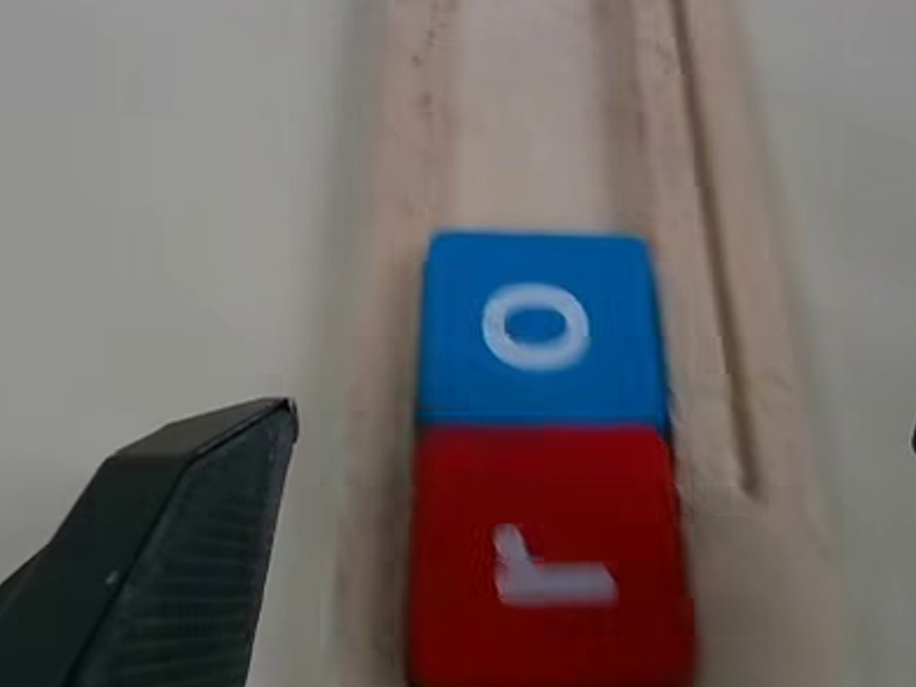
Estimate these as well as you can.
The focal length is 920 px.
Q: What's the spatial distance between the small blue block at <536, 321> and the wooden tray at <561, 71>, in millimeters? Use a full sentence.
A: The real-world distance between the small blue block at <536, 321> and the wooden tray at <561, 71> is approximately 64 mm.
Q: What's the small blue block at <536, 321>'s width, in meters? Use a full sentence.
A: The physical width of the small blue block at <536, 321> comes out to 0.030 m.
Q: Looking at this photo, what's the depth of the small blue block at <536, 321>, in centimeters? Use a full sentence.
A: Along the camera's viewing axis, the small blue block at <536, 321> is 11.9 cm out.
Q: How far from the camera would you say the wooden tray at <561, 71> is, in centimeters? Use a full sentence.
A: From where the picture was taken, the wooden tray at <561, 71> is about 16.2 cm away.
